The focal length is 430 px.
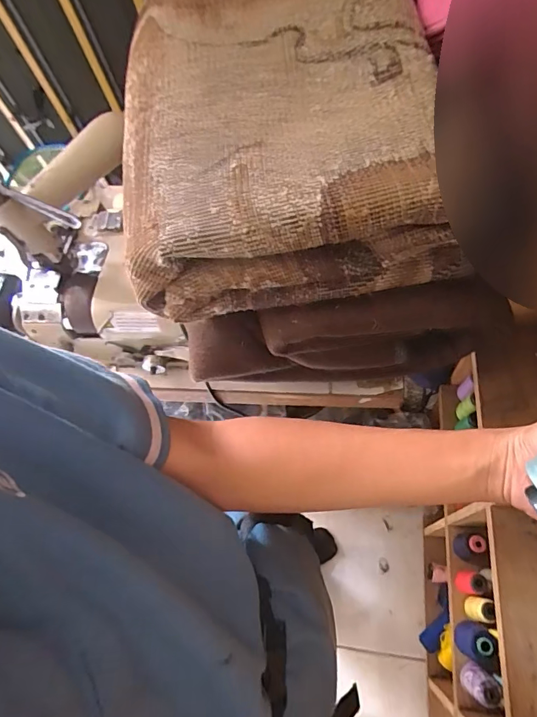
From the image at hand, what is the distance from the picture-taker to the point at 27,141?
1.022 metres

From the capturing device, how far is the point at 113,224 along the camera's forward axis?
75.1 centimetres

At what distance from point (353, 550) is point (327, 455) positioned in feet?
3.490

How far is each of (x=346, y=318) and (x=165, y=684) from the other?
383mm

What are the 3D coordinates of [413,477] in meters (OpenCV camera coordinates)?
(0.107, 0.086, 0.306)

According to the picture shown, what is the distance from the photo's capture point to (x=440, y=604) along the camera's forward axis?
109.9cm

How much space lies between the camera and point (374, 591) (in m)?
1.208

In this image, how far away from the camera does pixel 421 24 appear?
458 mm

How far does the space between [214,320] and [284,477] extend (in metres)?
0.276

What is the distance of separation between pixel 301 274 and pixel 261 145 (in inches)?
5.60

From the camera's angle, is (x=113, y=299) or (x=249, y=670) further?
(x=113, y=299)

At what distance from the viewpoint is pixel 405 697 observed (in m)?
1.102

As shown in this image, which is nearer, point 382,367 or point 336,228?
point 336,228

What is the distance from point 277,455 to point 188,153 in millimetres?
330

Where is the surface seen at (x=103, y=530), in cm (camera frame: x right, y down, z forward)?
(-8.6, 9.0, 24.0)

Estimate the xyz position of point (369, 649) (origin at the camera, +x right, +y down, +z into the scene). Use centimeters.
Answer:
(27.8, 78.4, 115.8)

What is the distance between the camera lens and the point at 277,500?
0.333 metres

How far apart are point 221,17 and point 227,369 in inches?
17.34

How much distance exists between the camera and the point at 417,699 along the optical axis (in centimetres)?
109.1

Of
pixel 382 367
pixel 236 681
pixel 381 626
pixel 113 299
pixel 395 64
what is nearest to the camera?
pixel 236 681

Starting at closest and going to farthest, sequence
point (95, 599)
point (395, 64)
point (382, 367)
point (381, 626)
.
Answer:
point (95, 599) → point (395, 64) → point (382, 367) → point (381, 626)

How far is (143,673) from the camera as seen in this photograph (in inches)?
9.19

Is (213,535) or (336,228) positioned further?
(336,228)
